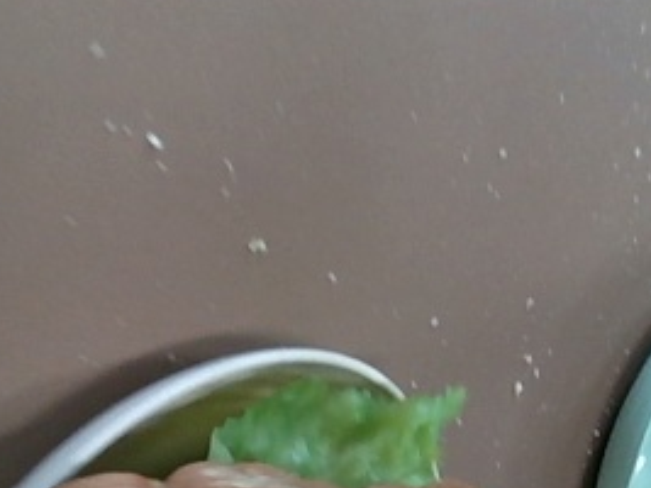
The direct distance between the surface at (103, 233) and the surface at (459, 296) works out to 0.160 meters.
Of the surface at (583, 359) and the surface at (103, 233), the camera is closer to the surface at (103, 233).
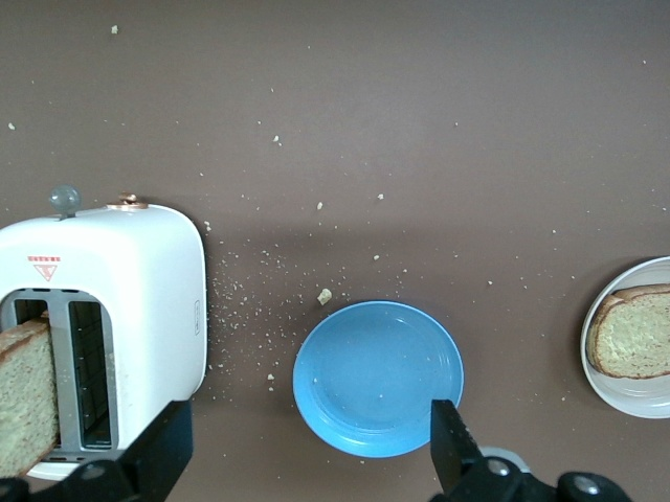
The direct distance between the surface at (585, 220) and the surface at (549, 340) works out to 0.149 meters.
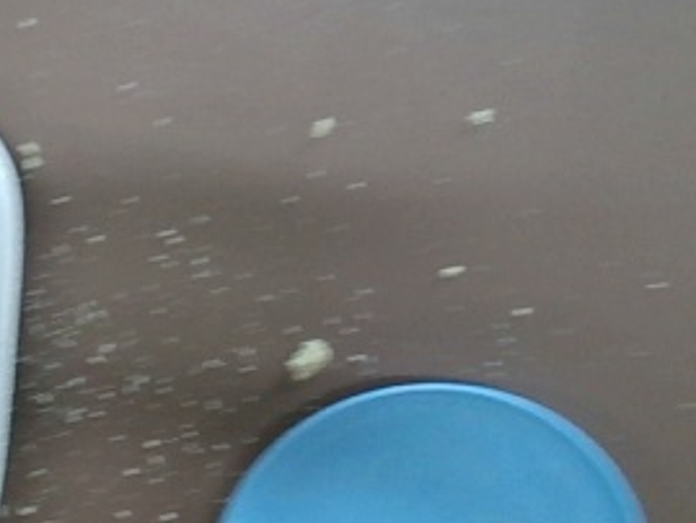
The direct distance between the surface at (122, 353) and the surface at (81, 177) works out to 0.083 meters.
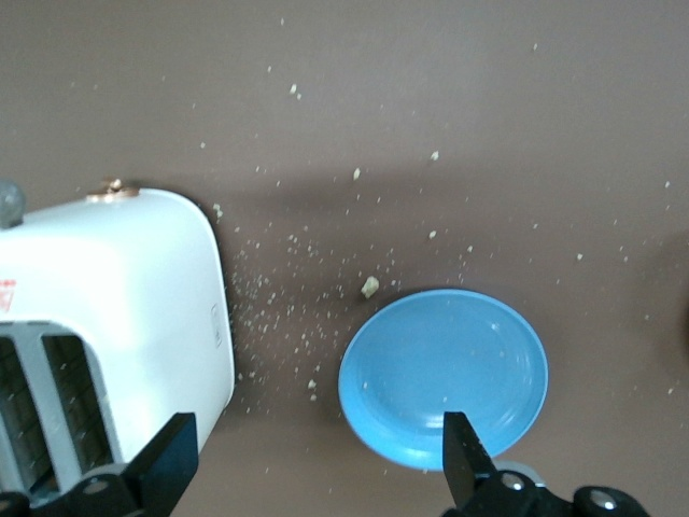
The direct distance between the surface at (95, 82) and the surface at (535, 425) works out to 0.532 meters.
